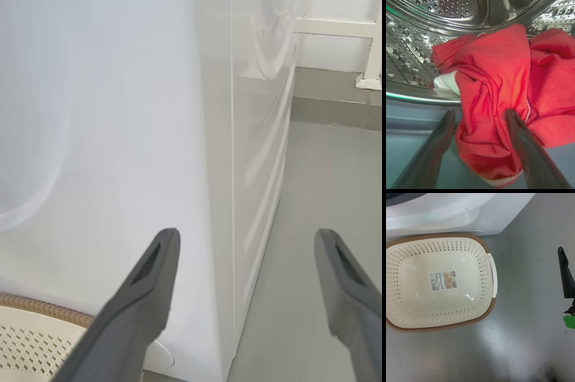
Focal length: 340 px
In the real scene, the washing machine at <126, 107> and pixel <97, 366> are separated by fifteen centimetres, point to point.
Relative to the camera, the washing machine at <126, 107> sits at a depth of nineteen centimetres.
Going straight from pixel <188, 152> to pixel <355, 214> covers fifty-eight centimetres.
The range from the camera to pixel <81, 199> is twenty-six centimetres.
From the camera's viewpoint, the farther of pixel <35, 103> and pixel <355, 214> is pixel <355, 214>.
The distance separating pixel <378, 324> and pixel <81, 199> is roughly twenty-two centimetres.
